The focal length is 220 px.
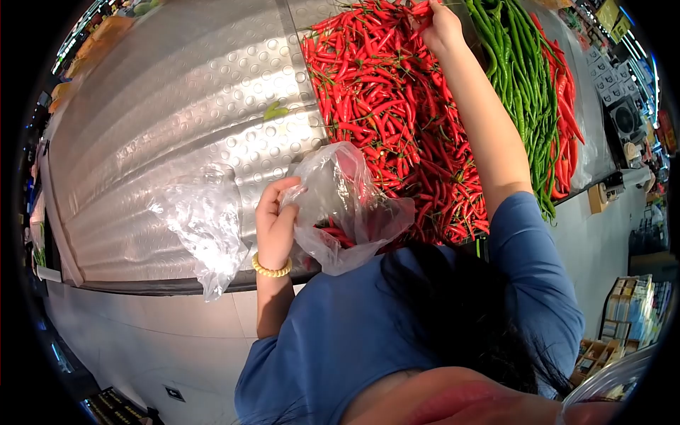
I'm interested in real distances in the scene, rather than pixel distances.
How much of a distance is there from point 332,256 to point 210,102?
40.8 cm

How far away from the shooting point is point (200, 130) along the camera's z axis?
37.3 centimetres

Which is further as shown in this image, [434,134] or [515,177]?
[434,134]

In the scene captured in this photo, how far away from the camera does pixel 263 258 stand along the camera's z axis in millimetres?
272

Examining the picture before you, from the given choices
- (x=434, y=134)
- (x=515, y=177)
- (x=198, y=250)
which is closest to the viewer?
(x=515, y=177)

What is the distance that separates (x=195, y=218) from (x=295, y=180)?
0.324 meters

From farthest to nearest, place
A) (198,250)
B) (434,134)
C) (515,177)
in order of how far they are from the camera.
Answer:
(198,250), (434,134), (515,177)

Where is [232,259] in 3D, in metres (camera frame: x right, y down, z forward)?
(-0.261, 0.118, 0.422)

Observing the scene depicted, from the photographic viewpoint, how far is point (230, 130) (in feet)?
1.264

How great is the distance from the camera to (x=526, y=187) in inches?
8.81

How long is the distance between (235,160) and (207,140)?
3.22 inches

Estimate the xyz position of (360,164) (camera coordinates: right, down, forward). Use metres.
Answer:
(0.015, -0.066, 0.339)

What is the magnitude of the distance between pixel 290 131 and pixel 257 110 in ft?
0.283

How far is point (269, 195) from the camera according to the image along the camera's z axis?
0.270m

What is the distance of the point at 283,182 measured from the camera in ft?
0.919

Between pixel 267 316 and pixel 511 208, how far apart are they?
1.301 ft

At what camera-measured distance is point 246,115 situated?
15.21 inches

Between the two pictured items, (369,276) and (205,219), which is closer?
(369,276)

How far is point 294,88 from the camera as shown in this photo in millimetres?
387

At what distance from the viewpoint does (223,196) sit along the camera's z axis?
401 millimetres

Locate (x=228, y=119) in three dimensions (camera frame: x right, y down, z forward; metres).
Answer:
(-0.257, -0.182, 0.382)

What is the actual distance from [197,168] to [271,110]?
0.214 metres
